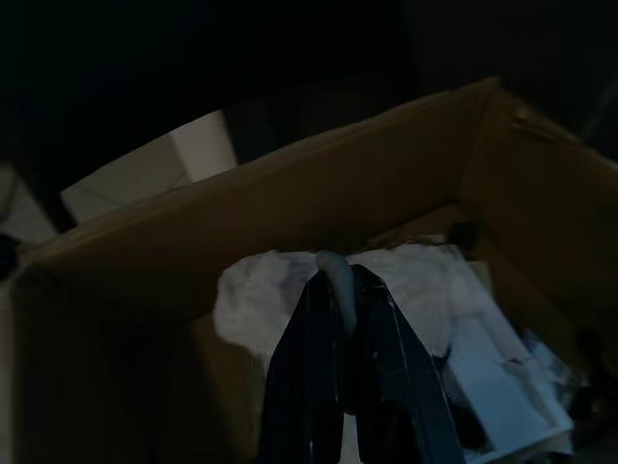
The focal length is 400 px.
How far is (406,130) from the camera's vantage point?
0.369 m

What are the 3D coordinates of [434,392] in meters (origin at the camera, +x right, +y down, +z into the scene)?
(0.021, 0.028, 0.067)

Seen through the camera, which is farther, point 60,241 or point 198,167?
point 198,167

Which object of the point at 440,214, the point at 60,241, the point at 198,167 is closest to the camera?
the point at 60,241

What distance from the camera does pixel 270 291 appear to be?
301 mm

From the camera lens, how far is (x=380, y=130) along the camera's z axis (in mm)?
353

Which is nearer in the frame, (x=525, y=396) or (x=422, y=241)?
(x=525, y=396)

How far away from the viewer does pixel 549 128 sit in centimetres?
34.9

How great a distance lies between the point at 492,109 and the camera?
1.286 feet

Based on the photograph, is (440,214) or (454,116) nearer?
(454,116)

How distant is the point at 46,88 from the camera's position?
345 millimetres

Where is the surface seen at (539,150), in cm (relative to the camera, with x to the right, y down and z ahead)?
(21.1, -7.4, 36.9)

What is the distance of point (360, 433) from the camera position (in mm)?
70

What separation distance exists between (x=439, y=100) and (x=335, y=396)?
1.168 ft

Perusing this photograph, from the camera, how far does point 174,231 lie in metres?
0.325

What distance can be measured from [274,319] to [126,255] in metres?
0.137

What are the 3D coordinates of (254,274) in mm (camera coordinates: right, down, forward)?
(-47, 36, 321)

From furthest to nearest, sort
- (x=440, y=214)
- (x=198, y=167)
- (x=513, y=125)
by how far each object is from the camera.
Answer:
(x=198, y=167) → (x=440, y=214) → (x=513, y=125)

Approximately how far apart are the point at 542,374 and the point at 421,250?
0.146 meters

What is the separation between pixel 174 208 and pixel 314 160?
0.397 feet

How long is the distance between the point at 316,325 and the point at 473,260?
0.421 m

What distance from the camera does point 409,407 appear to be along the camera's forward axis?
0.064 m

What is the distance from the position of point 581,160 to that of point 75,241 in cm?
41.3
